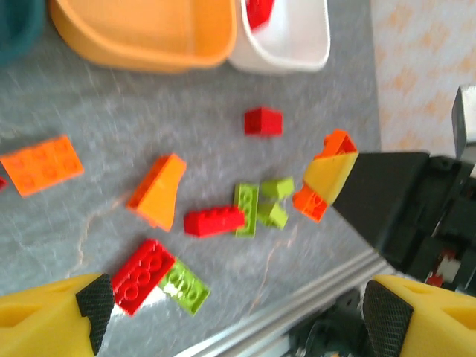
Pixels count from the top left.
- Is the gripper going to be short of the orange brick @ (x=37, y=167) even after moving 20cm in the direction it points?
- no
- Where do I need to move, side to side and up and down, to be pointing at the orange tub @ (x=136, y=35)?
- 10.3cm to the left, 7.5cm up
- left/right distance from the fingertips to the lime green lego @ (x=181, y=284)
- 6.0cm to the left
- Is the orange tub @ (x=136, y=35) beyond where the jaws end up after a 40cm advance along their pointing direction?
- no
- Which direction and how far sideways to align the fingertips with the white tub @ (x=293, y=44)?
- 8.0cm to the right
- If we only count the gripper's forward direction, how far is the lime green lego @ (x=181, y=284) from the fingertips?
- 15.9cm
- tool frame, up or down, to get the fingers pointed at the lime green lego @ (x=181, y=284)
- down
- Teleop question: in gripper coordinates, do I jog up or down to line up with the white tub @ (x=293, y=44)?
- up
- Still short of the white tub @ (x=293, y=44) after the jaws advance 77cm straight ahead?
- no
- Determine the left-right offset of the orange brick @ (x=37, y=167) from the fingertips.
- 15.4cm to the left
